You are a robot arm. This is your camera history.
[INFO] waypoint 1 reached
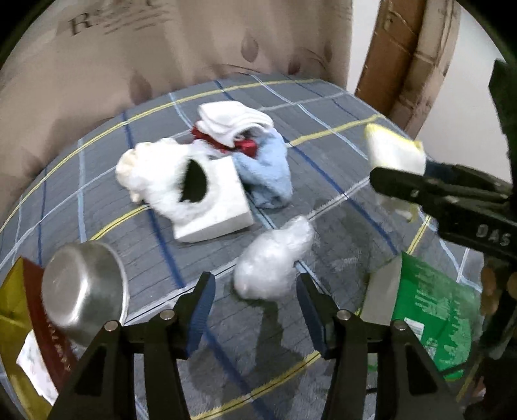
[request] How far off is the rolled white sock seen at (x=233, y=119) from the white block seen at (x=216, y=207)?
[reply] It's about 9.0 cm.
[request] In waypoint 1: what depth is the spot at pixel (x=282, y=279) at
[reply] About 15.2 cm from the camera.
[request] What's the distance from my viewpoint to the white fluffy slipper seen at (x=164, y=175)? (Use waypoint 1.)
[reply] 14.2 cm or so.
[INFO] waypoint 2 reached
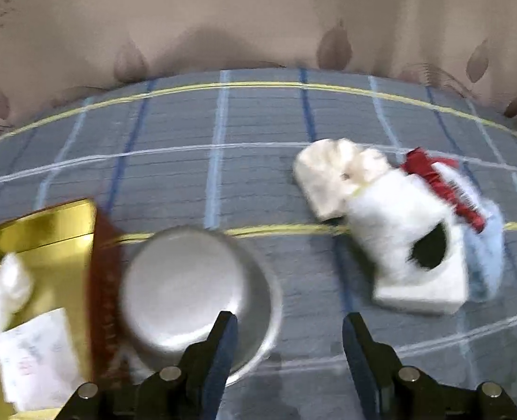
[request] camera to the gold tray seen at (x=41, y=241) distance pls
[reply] It's 22.1 cm away.
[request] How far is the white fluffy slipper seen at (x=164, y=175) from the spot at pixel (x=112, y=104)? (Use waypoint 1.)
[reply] Best guess: 31.4 cm.
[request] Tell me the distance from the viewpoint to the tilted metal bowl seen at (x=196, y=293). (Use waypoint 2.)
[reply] 16.6 cm or so.
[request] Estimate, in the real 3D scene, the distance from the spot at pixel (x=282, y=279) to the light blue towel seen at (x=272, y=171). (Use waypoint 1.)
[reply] Around 9.8 cm, point to point.
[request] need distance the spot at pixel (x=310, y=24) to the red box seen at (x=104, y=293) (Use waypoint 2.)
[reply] Around 38.4 cm.
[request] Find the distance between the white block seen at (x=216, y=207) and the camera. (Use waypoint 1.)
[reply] Close to 16.6 cm.
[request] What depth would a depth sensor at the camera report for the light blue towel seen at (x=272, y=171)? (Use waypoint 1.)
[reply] Around 18.2 cm.
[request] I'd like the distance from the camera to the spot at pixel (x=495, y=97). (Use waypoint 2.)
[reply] Maybe 39.1 cm.
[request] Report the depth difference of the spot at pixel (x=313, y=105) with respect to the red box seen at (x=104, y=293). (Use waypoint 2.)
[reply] About 17.0 cm further away.
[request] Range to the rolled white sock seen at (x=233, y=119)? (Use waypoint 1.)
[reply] 17.7 cm or so.
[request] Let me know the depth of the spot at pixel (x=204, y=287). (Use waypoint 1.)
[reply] It's 9.9 cm away.
